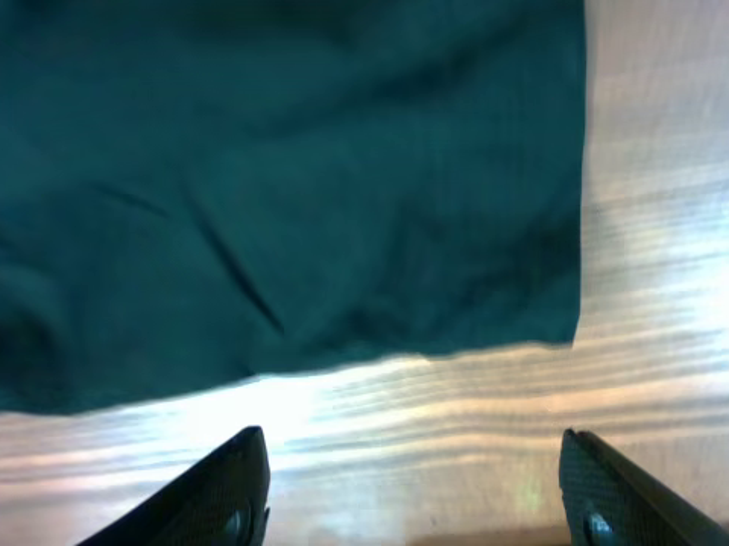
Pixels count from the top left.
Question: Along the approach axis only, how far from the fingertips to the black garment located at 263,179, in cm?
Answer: 15.9 centimetres

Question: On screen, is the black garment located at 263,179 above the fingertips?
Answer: Yes

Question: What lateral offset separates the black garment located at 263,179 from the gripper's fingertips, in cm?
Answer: Left 7.8 centimetres

